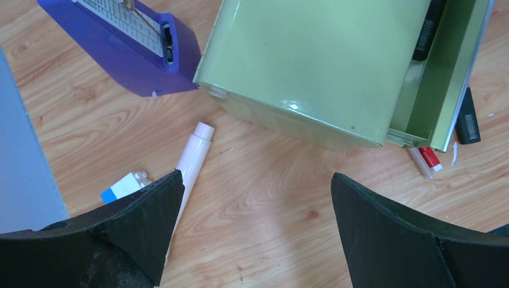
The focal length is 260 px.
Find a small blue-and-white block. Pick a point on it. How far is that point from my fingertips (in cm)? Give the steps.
Where the fingertips would meet: at (256, 177), depth ≈ 14.9 cm
Small blue-and-white block: at (123, 186), depth ≈ 36.4 cm
Forward = object depth − fingertip depth = 36.4 − 14.9 = 21.5 cm
Right of the fingertips ≈ -18.9 cm
Down from the fingertips ≈ 3.9 cm
Total distance = √(forward² + right² + down²) = √(21.5² + (-18.9)² + 3.9²) = 28.9 cm
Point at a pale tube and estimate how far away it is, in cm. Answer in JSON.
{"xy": [192, 150], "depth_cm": 36.1}
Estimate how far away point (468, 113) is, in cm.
33.7
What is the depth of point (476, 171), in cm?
34.6
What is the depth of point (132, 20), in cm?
27.2
